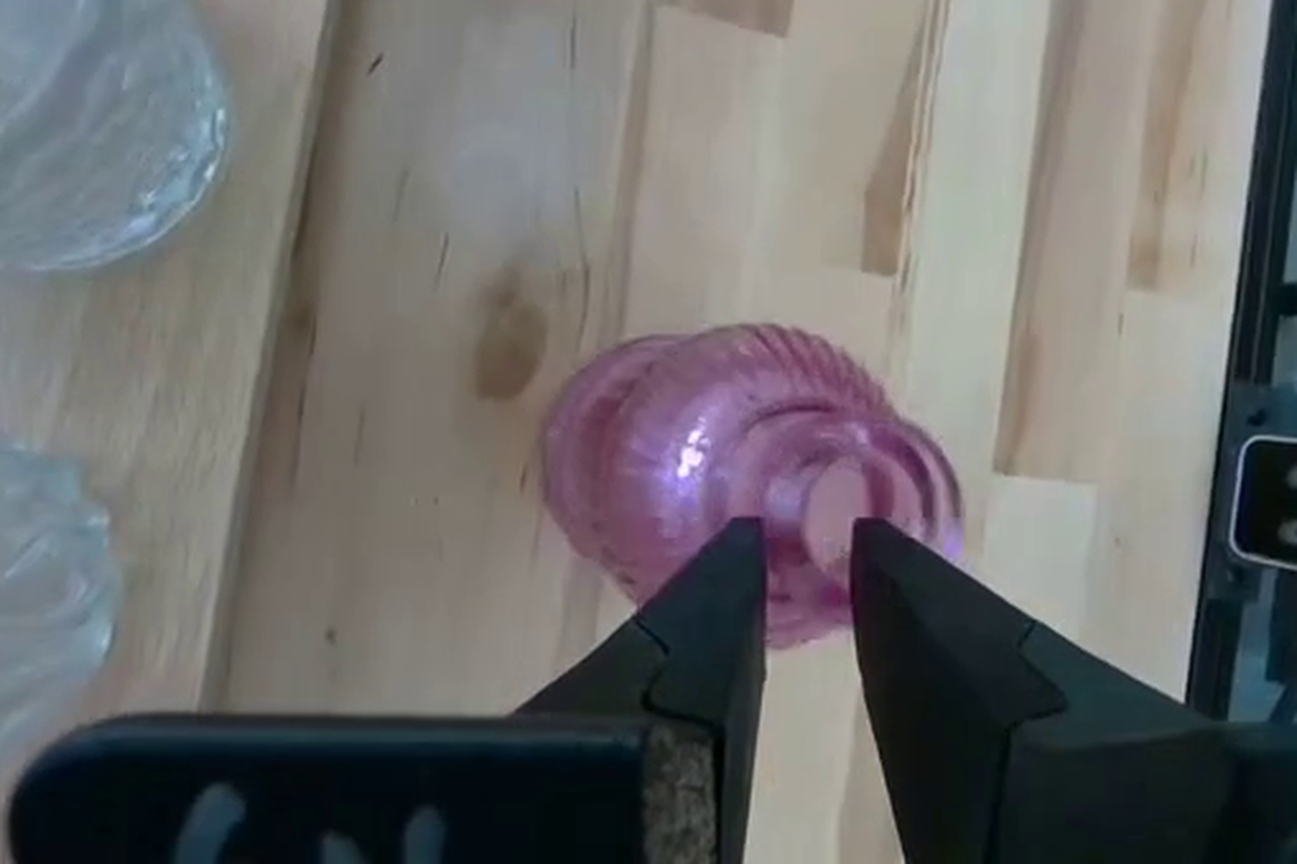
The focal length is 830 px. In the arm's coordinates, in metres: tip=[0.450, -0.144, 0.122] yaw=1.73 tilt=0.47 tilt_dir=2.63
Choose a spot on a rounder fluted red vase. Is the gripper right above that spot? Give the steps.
Rounder fluted red vase: pixel (719, 426)
Going straight down, the gripper lands at: (815, 554)
Offset right in the picture ~ -0.007 m
Offset up in the picture ~ 0.016 m
Picture right, in the arm's axes = (cos(yaw), sin(yaw)) = (cos(1.73), sin(1.73)) = (-0.159, 0.987)
Picture up, in the arm's axes = (-sin(yaw), cos(yaw)) = (-0.987, -0.159)
Move = offset right * picture right + offset up * picture up = -0.007 * (-0.159, 0.987) + 0.016 * (-0.987, -0.159) = (-0.015, -0.009) m
Goal = tip + move = (0.450, -0.144) + (-0.015, -0.009) = (0.435, -0.153) m
Length of the move = sqrt((-0.015)**2 + (-0.009)**2) = 0.017 m
Lined up (within 0.02 m)? 0.017 < 0.02, so yes
